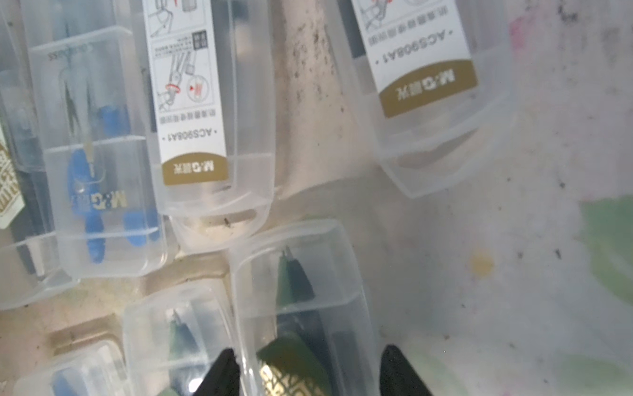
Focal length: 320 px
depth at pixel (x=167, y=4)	9.6 centimetres
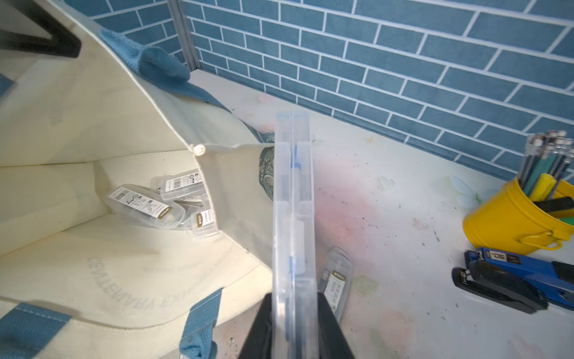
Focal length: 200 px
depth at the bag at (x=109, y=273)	25.4 centimetres
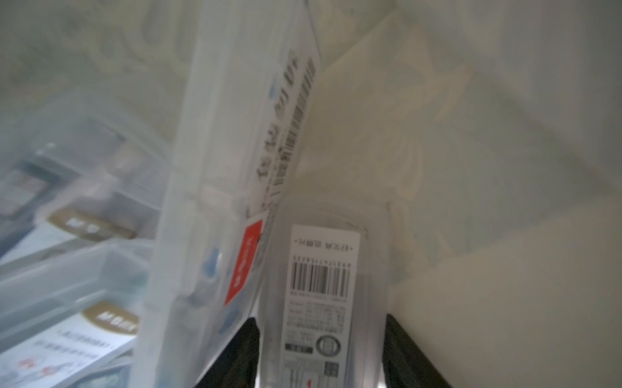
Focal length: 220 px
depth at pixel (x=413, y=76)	9.6 centimetres
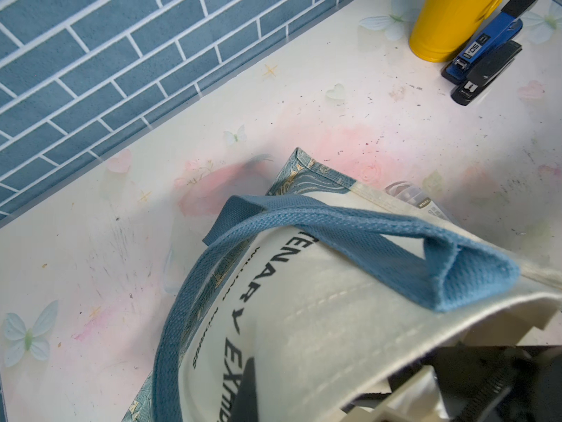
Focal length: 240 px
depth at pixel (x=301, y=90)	46.4 centimetres
